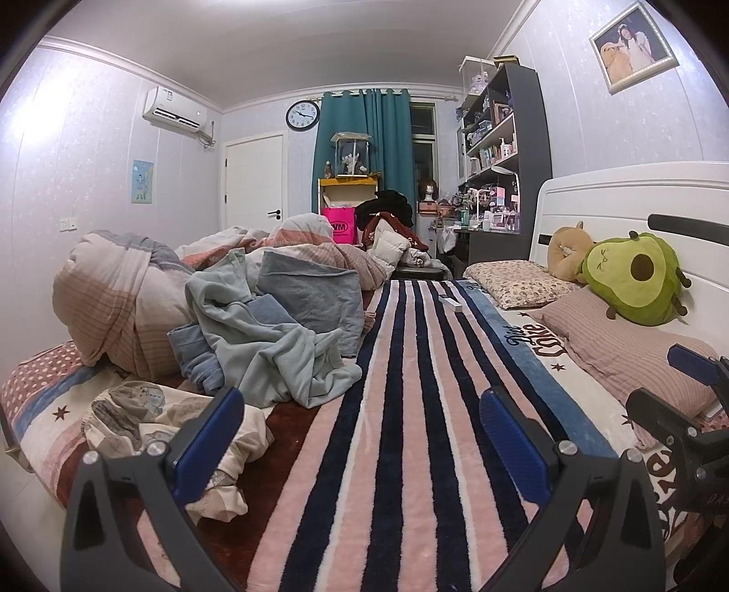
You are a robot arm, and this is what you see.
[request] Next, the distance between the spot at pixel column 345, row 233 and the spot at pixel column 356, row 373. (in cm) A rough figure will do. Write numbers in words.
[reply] two hundred forty-seven centimetres
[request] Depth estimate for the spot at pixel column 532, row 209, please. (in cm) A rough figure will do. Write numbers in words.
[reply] one hundred forty centimetres
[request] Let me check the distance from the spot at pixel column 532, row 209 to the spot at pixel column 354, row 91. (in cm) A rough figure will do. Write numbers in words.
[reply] two hundred fifty-four centimetres
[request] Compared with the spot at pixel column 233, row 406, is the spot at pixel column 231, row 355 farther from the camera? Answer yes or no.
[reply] yes
